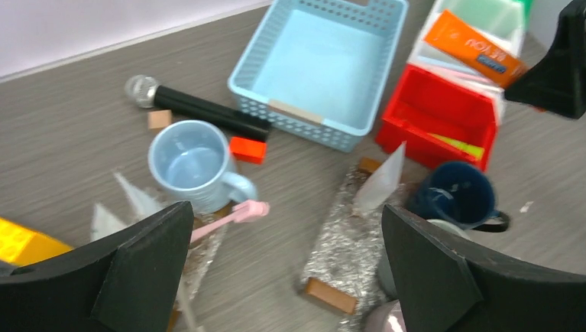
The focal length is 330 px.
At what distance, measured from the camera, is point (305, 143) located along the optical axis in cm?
53.0

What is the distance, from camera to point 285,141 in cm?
52.9

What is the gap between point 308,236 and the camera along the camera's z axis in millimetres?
467

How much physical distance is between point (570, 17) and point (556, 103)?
0.293 feet

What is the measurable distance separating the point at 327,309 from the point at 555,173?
44.6 cm

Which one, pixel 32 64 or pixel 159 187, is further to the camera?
pixel 32 64

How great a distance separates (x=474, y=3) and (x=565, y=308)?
722mm

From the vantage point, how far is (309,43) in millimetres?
617

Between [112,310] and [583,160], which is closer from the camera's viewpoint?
[112,310]

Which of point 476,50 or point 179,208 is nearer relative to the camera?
point 179,208

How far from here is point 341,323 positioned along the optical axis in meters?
0.422

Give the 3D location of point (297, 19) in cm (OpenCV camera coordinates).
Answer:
(0.9, -28.2, 63.8)

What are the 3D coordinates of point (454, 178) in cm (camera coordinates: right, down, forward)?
(22.5, 1.8, 45.9)

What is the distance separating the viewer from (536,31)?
2.245 ft

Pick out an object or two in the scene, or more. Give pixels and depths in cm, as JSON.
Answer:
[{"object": "pale blue mug", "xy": [189, 161], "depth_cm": 46.1}, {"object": "table", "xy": [44, 122], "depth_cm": 50.8}, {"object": "blue tray", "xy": [304, 116], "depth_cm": 45.2}, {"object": "pink toothbrush", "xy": [228, 218], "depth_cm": 31.8}]

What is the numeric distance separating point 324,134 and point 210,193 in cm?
19.6

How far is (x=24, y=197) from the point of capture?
0.457m

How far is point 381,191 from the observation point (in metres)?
0.358
